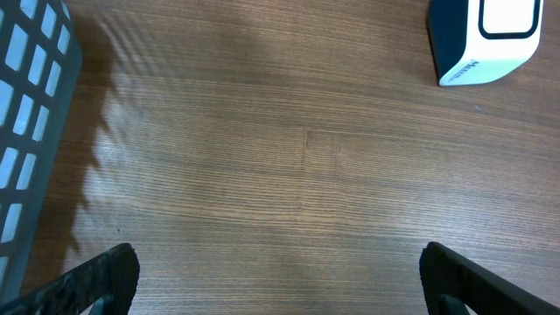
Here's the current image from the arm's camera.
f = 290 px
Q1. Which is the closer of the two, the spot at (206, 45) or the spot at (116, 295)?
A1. spot at (116, 295)

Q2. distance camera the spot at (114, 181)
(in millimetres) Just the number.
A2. 260

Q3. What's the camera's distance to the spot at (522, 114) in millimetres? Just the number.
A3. 353

